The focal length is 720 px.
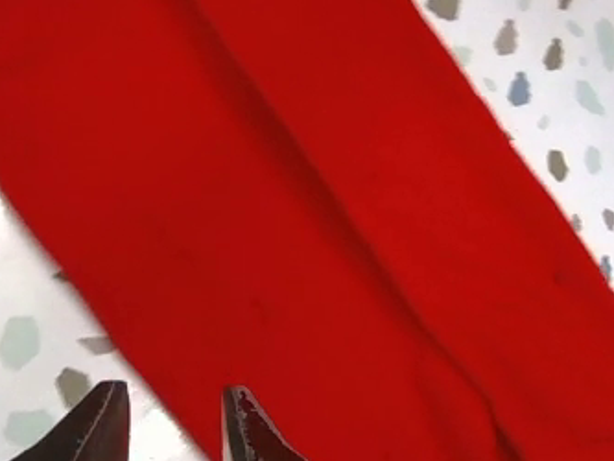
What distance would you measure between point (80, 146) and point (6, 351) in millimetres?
81

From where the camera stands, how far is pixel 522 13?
38.5 cm

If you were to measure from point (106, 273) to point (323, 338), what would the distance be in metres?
0.095

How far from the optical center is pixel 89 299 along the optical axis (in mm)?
258

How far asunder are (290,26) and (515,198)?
5.30 inches

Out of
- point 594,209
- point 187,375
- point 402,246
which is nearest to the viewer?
point 187,375

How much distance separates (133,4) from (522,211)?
0.665 feet

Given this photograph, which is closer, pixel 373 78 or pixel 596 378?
pixel 373 78

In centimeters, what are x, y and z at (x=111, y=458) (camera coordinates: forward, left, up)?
(11.7, 3.3, -3.9)

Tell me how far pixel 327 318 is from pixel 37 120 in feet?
0.459

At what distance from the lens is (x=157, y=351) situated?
0.876ft

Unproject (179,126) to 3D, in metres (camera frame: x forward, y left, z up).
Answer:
(0.285, 0.051, 0.041)

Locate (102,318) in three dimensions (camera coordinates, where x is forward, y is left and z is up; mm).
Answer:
(259, 76, -33)

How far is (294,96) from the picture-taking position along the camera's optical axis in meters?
0.311

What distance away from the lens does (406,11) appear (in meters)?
0.343

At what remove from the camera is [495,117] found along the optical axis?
1.174 feet

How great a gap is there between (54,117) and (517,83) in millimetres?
229

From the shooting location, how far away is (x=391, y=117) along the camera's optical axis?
332mm

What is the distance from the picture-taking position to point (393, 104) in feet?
1.094

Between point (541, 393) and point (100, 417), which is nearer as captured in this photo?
point (100, 417)

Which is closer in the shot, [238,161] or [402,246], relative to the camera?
[238,161]

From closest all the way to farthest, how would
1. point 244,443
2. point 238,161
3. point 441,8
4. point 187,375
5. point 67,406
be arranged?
point 244,443
point 67,406
point 187,375
point 238,161
point 441,8

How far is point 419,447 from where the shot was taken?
1.033 ft
